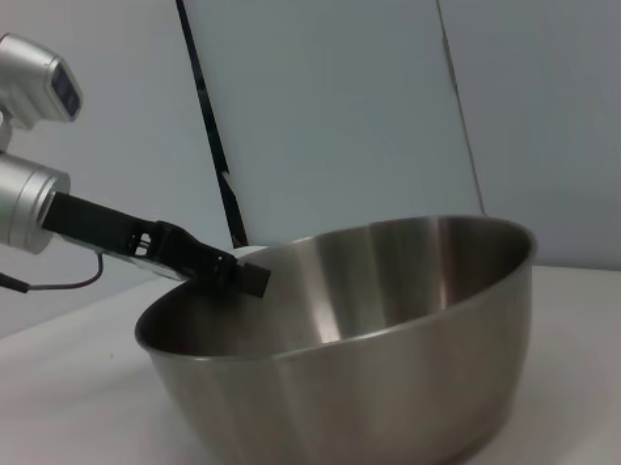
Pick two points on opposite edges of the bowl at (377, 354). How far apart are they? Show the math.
Actual span ≈ 19.9 cm
Edges: (138, 340), (527, 340)
Span in the image = 527 − 138 = 389 px
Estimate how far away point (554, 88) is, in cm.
61.1
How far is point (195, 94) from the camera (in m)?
1.009
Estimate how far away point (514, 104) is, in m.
0.644
